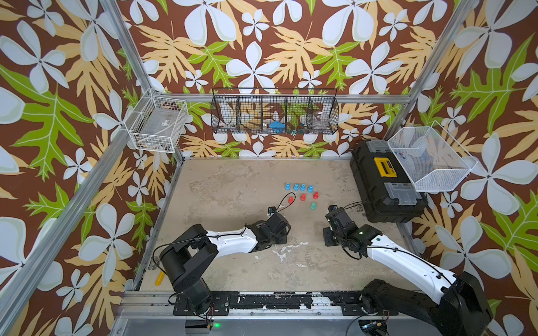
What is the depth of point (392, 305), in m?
0.591
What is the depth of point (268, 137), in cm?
115.7
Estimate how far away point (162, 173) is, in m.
1.078
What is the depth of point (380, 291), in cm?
64.0
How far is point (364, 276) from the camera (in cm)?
82.4
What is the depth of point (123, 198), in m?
0.767
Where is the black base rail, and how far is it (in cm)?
(253, 303), 76.7 cm
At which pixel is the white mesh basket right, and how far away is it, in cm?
(433, 160), 83.5 cm
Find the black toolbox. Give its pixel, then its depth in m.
(378, 175), 0.923 m
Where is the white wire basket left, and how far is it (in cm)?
(155, 124), 87.0 cm
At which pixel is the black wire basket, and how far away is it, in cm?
(250, 111), 98.9 cm
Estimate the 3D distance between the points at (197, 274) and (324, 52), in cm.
88.7
